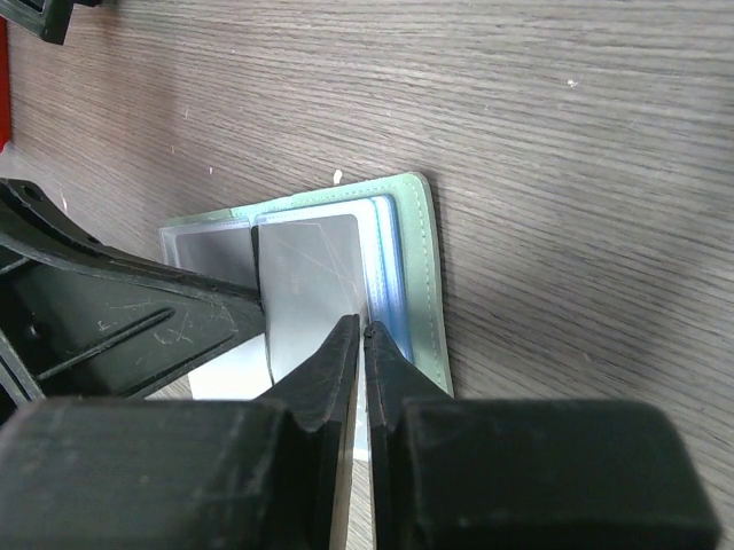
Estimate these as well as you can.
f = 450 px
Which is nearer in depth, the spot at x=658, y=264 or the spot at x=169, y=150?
The spot at x=658, y=264 sits closer.
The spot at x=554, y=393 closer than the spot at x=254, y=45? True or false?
true
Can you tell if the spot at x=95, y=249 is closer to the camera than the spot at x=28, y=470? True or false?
false
